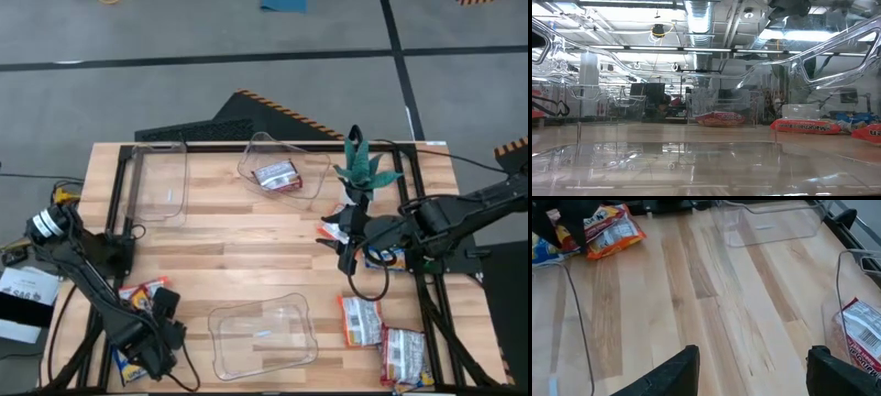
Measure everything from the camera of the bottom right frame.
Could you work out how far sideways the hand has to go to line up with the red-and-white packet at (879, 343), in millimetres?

Right: 201 millimetres.

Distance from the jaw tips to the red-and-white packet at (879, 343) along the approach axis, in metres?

0.218 metres.

